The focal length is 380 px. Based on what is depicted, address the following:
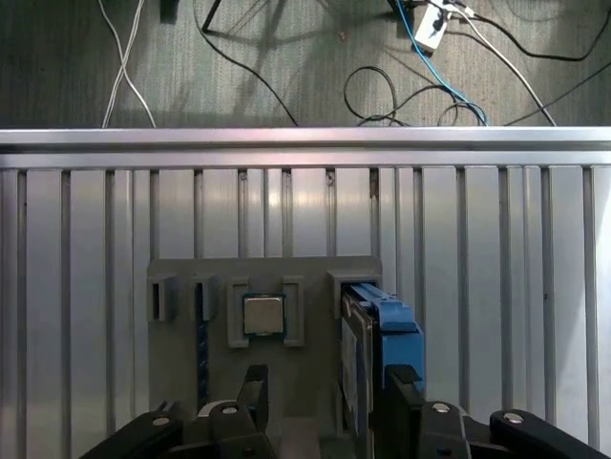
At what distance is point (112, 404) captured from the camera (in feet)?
1.113

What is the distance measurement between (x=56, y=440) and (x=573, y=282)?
1.613 ft

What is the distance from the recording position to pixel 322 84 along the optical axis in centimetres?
119.7

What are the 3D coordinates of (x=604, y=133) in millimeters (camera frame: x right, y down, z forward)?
(280, -93, 348)

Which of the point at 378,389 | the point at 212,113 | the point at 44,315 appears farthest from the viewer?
the point at 212,113

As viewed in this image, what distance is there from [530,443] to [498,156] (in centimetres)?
30.7

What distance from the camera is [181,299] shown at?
0.327 meters

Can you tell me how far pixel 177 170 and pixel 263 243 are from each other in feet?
0.337

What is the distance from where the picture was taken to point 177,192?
34.2cm

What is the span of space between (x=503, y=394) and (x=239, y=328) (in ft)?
0.815

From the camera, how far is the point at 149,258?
341 mm

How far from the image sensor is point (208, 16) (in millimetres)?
1163

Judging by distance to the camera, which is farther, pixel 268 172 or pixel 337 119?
pixel 337 119

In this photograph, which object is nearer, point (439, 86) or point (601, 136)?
point (601, 136)

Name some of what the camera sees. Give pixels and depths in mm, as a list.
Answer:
- disk [368, 335]: 192 mm
- small square silver chip [263, 314]: 320 mm
- holder [181, 273]: 330 mm

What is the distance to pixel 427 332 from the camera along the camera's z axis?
0.344 meters

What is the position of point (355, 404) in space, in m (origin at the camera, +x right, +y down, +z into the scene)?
(0.032, 0.102, 0.227)

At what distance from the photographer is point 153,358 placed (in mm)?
332
